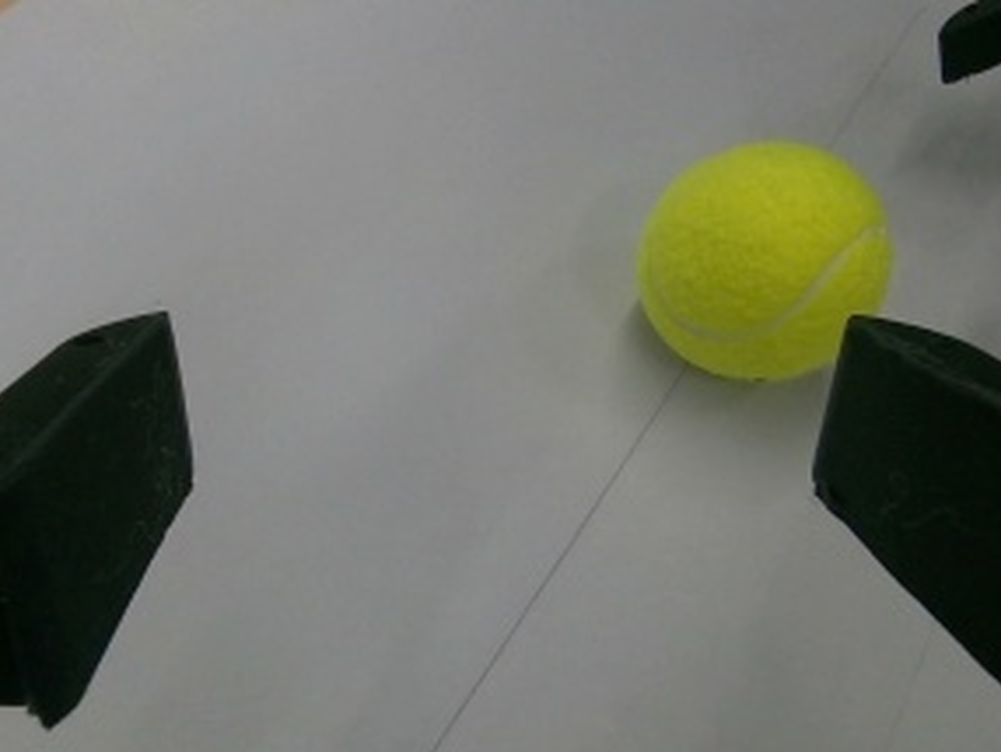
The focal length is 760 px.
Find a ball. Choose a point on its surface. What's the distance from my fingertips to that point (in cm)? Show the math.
Where the fingertips would meet: pixel (488, 387), depth ≈ 10.8 cm
Ball: pixel (764, 260), depth ≈ 18.8 cm
Ahead = object depth - fingertip depth = 18.8 - 10.8 = 8.0 cm
Right of the fingertips ≈ 7.2 cm
Down from the fingertips ≈ -3.5 cm
Straight-line distance = √(ahead² + right² + down²) = √(8.0² + 7.2² + (-3.5)²) = 11.3 cm
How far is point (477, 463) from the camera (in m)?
0.22
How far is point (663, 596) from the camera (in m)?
0.20
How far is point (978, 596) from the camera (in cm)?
7.3
